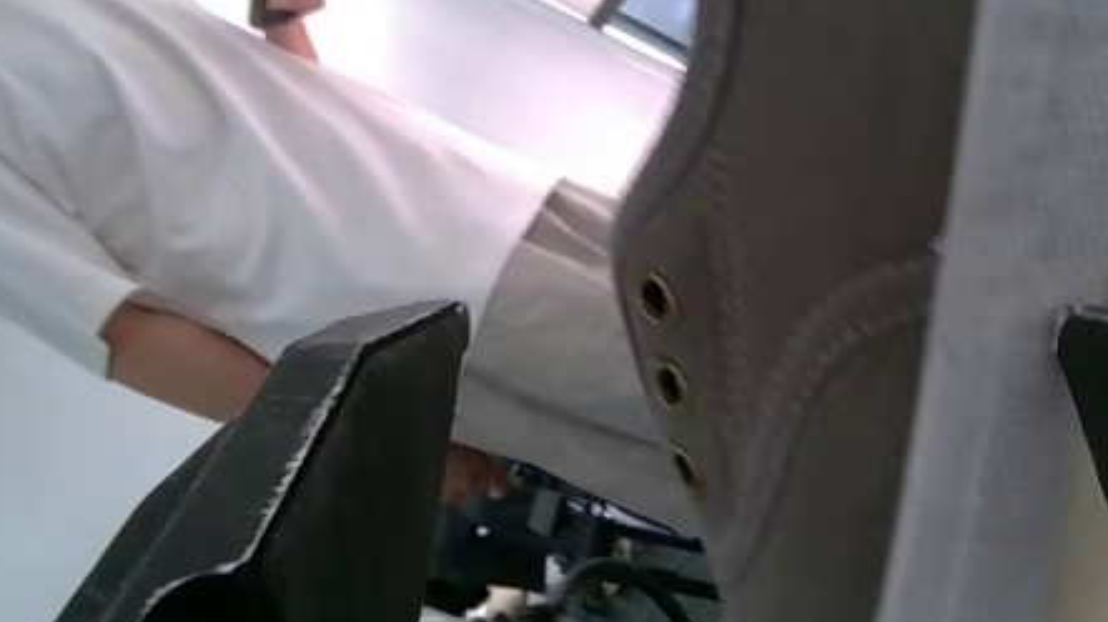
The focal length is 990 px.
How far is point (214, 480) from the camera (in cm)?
6.3
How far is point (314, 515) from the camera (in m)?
0.06
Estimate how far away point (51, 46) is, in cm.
93.5
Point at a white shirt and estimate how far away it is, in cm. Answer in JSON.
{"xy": [181, 224], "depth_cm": 95.0}
